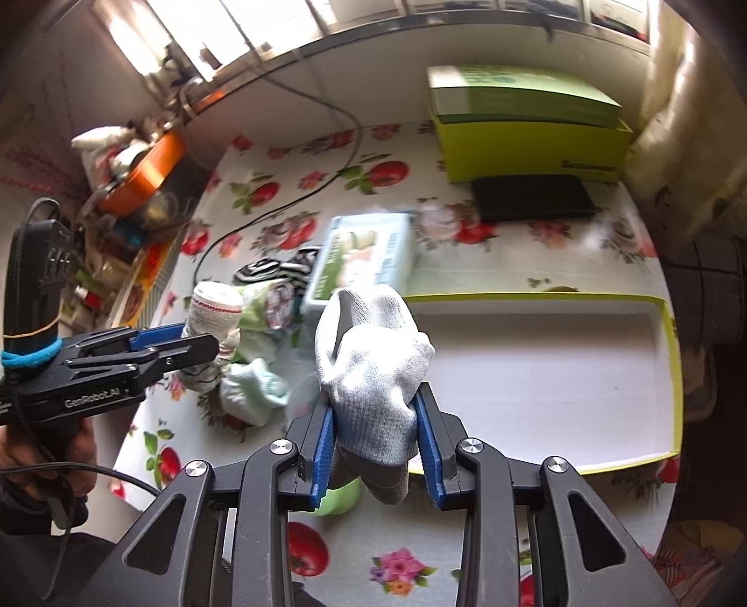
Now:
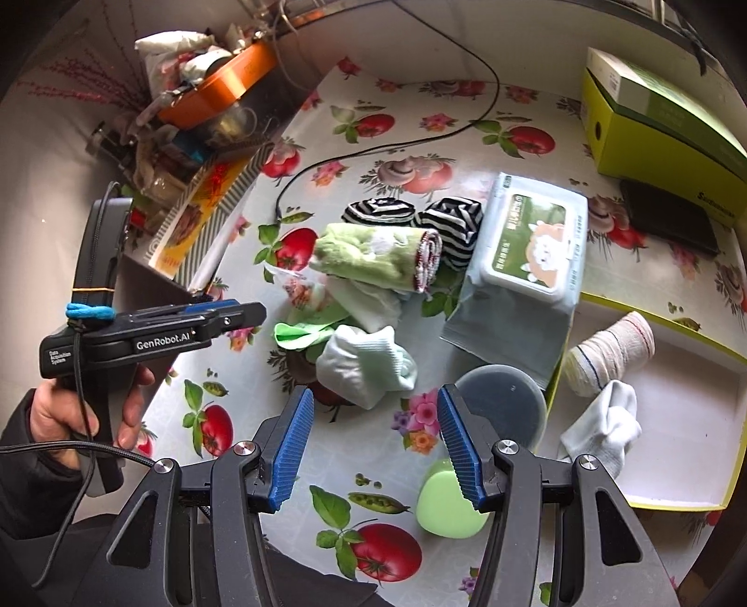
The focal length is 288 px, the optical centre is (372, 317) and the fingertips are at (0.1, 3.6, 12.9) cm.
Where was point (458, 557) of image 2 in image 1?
[357, 547]
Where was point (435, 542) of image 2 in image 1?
[334, 534]
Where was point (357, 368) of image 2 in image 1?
[241, 393]
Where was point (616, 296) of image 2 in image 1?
[462, 289]
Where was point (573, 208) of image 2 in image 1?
[389, 228]
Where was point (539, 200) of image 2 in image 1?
[357, 231]
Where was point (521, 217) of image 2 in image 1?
[340, 251]
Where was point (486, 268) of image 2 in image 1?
[307, 299]
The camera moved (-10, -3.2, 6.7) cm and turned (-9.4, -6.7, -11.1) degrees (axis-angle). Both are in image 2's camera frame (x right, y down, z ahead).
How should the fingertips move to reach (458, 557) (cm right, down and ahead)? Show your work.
Match in image 1: (357, 547)
Lens distortion: too large to triangulate
Estimated depth: about 17.7 cm
Right of the camera: about 7.4 cm
Down from the camera: about 20.9 cm
From the fingertips = (right, down, depth) - fingertips = (7.4, 20.9, 17.7) - (0.1, 3.6, 12.9) = (7.3, 17.3, 4.8) cm
Between the fingers? no
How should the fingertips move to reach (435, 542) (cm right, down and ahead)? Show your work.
Match in image 1: (334, 534)
Lens distortion: too large to triangulate
Estimated depth: about 19.0 cm
Right of the camera: about 5.4 cm
Down from the camera: about 19.6 cm
From the fingertips = (right, down, depth) - fingertips = (5.4, 19.6, 19.0) - (0.1, 3.6, 12.9) = (5.3, 16.0, 6.1) cm
Between the fingers? no
